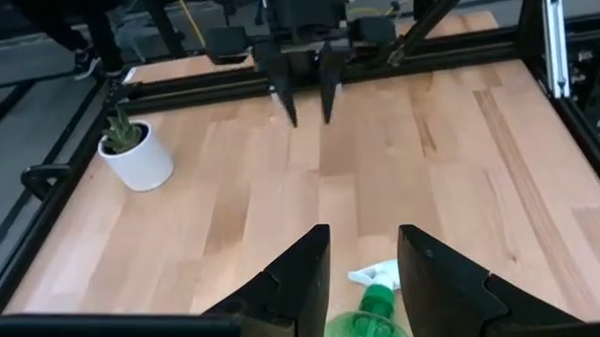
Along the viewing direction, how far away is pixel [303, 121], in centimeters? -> 59.8
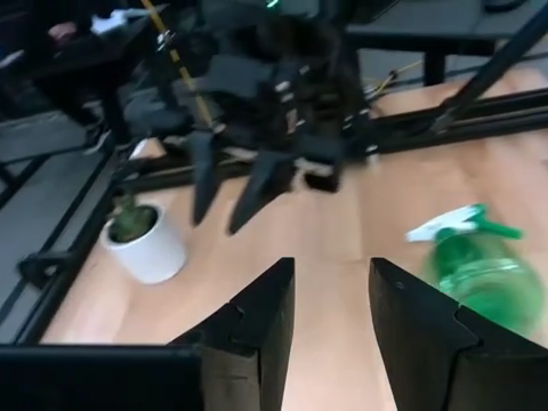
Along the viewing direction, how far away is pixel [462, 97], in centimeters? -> 46.5
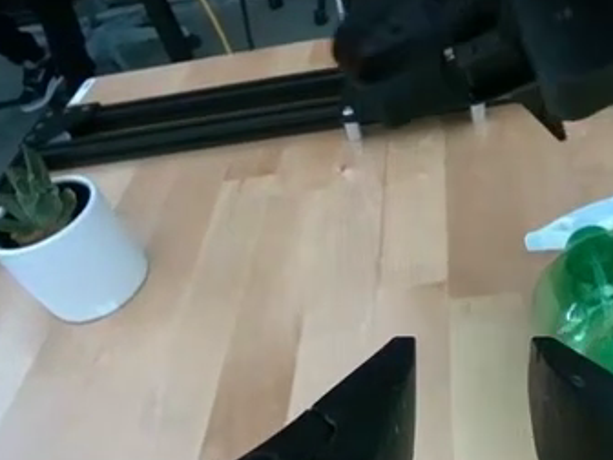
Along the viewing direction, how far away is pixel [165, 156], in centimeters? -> 57.6
